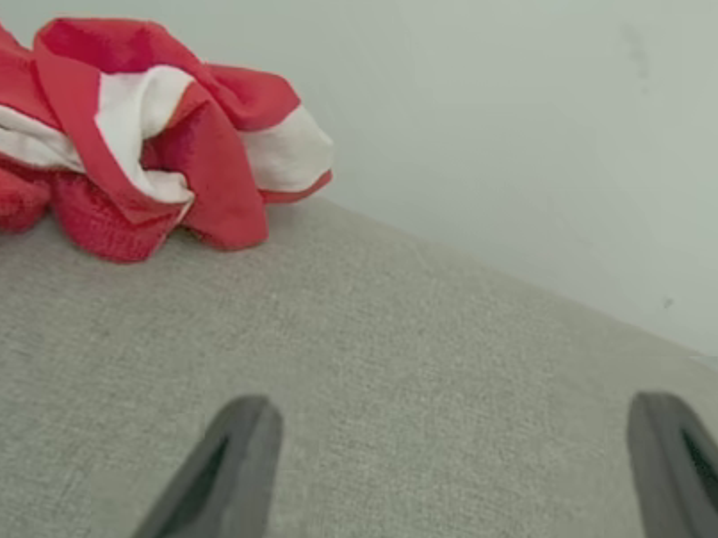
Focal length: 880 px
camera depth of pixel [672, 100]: 60.7 cm
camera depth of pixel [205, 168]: 30.7 cm
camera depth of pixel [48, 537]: 21.2 cm
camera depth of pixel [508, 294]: 39.0 cm
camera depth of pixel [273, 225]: 36.6 cm
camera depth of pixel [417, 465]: 26.9 cm
